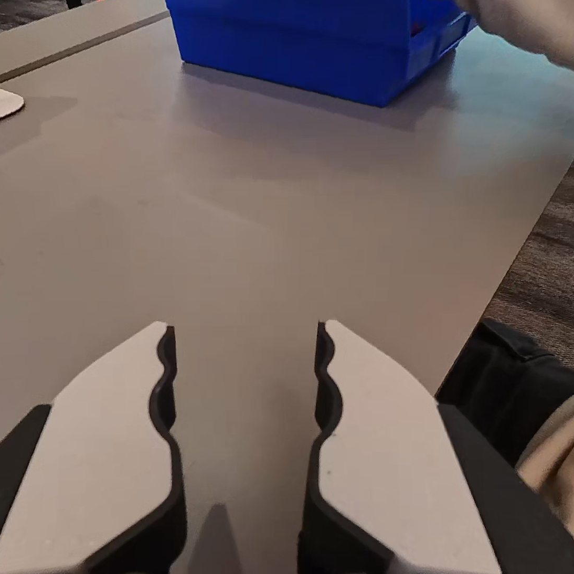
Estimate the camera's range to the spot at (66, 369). 214 mm
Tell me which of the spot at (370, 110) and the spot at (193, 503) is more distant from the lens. the spot at (370, 110)
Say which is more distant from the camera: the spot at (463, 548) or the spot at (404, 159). the spot at (404, 159)
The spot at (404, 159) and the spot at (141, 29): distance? 479 mm
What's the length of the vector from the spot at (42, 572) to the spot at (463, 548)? 62 mm
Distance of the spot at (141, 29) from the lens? 648 mm
